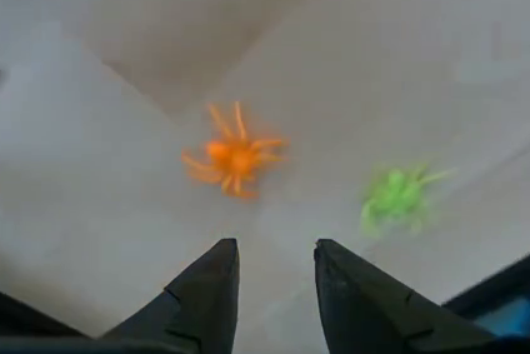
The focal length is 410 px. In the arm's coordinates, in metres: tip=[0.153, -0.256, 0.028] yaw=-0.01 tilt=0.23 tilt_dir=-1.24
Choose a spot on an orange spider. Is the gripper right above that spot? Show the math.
Orange spider: pixel (234, 155)
Where the gripper would land: (264, 185)
Error right in the image ≈ -0.010 m
Error up in the image ≈ 0.012 m
Image right, in the arm's axes = (cos(yaw), sin(yaw)) = (cos(-0.01), sin(-0.01)) = (1.000, -0.010)
Image up, in the arm's axes = (-sin(yaw), cos(yaw)) = (0.010, 1.000)
Move = error right · image right + error up · image up = -0.010 · (1.000, -0.010) + 0.012 · (0.010, 1.000) = (-0.010, 0.012) m
New position = tip + move = (0.153, -0.256) + (-0.010, 0.012) = (0.143, -0.244) m
Distance to move = √((-0.010)² + 0.012²) = 0.016 m
Lined up (within 0.02 m)? 0.016 < 0.02, so yes
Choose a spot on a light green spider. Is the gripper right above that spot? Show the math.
Light green spider: pixel (395, 195)
Where the gripper would land: (264, 185)
Error right in the image ≈ 0.048 m
Error up in the image ≈ -0.007 m
Image right, in the arm's axes = (cos(yaw), sin(yaw)) = (cos(-0.01), sin(-0.01)) = (1.000, -0.010)
Image up, in the arm's axes = (-sin(yaw), cos(yaw)) = (0.010, 1.000)
Move = error right · image right + error up · image up = 0.048 · (1.000, -0.010) + (-0.007) · (0.010, 1.000) = (0.048, -0.007) m
New position = tip + move = (0.153, -0.256) + (0.048, -0.007) = (0.201, -0.263) m
Distance to move = √(0.048² + (-0.007)²) = 0.049 m
Lined up (within 0.02 m)? 0.049 ≥ 0.02, so no
